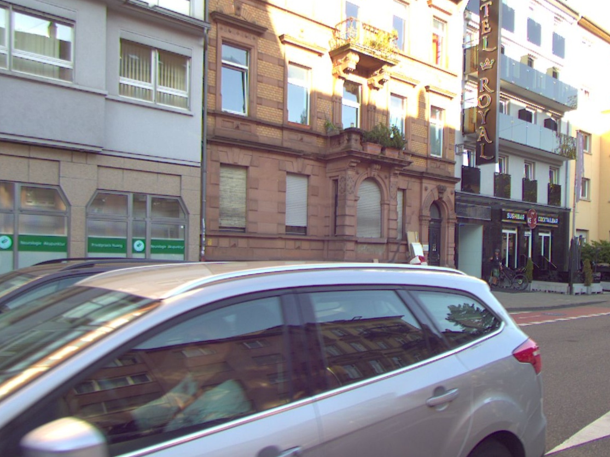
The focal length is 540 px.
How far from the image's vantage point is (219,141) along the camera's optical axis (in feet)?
56.8

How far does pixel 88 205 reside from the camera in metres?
15.3

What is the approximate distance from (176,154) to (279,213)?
417 cm

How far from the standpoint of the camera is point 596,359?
8.26 meters

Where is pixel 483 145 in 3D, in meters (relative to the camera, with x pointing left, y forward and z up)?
(-7.91, 24.13, 3.55)

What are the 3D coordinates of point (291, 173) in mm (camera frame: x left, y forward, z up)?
(463, 19411, 1871)

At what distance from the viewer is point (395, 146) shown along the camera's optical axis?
20167 millimetres

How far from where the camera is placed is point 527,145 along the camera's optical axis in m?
28.3

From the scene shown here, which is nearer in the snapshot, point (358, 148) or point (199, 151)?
point (199, 151)

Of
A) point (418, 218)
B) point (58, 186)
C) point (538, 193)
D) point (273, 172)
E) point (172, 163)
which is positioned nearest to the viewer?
point (58, 186)

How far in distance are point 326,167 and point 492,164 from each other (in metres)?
10.9

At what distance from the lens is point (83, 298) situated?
2.11 metres

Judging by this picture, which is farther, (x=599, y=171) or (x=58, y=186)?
(x=599, y=171)

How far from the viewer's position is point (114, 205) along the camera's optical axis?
15795mm

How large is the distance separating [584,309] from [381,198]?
7.84 m

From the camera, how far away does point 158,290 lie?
1956mm

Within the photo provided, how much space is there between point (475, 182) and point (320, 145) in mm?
9629

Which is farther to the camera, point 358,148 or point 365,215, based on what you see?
point 365,215

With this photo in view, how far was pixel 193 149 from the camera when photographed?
16.6 m

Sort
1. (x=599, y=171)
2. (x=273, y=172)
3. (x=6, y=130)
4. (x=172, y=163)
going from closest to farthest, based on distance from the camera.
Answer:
1. (x=6, y=130)
2. (x=172, y=163)
3. (x=273, y=172)
4. (x=599, y=171)

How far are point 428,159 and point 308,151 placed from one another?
690 cm

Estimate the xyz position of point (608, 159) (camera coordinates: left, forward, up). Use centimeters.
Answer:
(-1921, 3436, 418)

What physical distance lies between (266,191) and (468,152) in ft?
41.1
